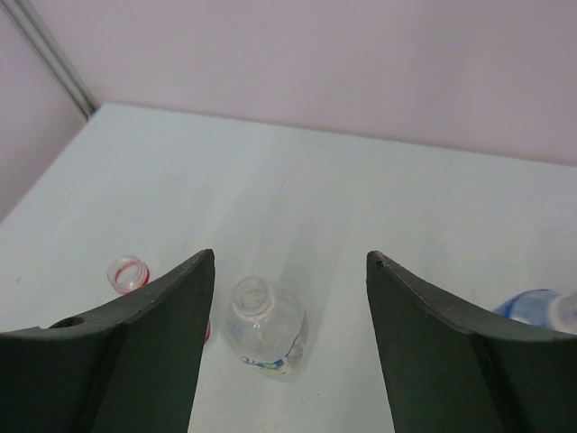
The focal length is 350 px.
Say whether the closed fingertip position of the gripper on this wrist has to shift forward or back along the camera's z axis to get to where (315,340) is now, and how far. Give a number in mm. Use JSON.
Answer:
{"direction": "forward", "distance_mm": 261}

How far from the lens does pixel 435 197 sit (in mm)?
503

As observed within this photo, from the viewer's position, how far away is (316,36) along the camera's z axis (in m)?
0.472

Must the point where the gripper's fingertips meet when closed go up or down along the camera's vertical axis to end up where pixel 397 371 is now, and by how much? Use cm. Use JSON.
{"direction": "down", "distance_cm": 3.0}

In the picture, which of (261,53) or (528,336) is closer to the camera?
(528,336)

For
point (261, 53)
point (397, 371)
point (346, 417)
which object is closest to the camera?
point (397, 371)

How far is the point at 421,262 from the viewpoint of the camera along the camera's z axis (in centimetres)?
45.0

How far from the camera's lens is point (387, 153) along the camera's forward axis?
1.828ft

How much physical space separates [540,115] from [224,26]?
45.4 cm

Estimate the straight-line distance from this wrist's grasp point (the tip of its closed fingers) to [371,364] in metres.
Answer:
0.294

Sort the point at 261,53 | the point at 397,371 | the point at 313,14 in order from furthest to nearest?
the point at 261,53, the point at 313,14, the point at 397,371

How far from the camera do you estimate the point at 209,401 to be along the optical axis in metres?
0.386

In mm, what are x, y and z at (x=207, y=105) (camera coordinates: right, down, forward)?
(-155, -207, 642)

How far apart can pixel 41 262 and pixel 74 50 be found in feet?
1.268

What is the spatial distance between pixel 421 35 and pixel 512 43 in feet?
0.339

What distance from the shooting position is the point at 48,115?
0.667 metres

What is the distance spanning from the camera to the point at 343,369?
39.0 cm

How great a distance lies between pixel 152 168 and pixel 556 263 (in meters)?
0.604

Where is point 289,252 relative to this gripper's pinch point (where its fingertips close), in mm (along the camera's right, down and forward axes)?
(-2, 29, 329)

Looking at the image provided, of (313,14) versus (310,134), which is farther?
(310,134)

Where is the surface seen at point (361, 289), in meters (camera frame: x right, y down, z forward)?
(0.085, 0.088, 0.439)

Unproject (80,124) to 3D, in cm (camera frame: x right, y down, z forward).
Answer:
(-44.8, -19.8, 73.8)

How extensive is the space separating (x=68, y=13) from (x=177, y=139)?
0.834 feet

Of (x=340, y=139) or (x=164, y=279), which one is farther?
(x=340, y=139)

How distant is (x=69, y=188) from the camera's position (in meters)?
0.593

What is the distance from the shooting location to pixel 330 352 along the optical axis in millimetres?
402

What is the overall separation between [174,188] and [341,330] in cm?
34.1
